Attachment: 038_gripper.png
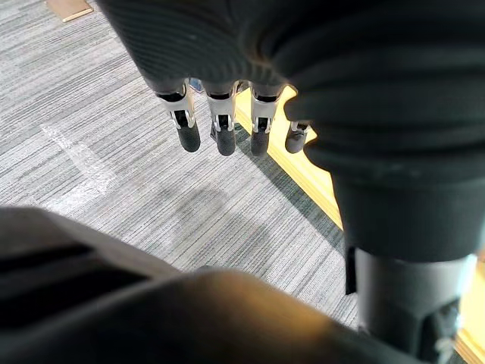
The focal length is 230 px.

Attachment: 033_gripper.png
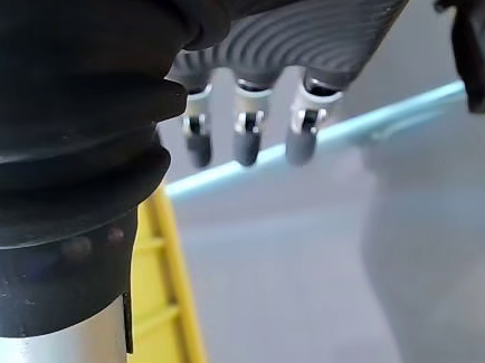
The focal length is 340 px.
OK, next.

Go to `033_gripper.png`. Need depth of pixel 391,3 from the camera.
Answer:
3.8 inches
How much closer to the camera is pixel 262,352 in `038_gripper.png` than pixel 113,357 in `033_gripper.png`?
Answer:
1.1 inches
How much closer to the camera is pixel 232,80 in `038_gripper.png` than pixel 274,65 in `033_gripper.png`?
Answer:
1.3 inches
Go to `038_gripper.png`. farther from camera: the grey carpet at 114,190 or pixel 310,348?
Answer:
the grey carpet at 114,190
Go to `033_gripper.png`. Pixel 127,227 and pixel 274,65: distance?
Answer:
3.0 inches
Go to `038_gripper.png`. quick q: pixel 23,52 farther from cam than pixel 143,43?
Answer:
yes
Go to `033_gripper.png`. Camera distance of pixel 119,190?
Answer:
2.6 inches
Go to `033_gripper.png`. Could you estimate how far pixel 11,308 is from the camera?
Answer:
2.8 inches
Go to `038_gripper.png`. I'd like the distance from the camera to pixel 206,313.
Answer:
2.7 inches
